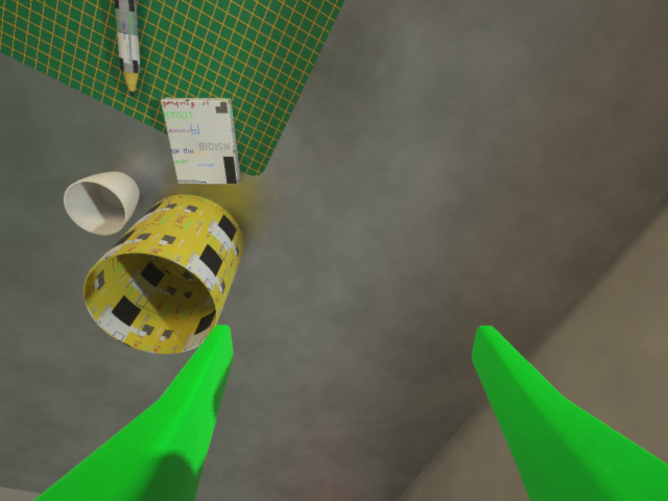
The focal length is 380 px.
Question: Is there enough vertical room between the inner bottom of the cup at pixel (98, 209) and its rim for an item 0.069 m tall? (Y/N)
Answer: N

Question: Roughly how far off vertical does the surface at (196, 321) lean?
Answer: 0°

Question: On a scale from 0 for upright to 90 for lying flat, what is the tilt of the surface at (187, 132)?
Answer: 90°

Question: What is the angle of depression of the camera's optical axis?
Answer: 59°

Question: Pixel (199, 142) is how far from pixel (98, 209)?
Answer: 0.116 m

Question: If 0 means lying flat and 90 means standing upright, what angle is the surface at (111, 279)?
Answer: 90°

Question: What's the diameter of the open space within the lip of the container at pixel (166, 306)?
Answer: 0.096 m

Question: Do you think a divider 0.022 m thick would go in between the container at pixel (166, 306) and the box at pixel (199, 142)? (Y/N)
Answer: N

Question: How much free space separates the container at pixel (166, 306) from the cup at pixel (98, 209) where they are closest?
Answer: 0.005 m

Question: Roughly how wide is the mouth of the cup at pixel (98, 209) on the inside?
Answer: 0.047 m

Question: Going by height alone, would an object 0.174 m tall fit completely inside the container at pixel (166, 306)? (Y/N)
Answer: N

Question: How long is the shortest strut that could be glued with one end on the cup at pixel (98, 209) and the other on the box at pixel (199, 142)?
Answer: 0.039 m

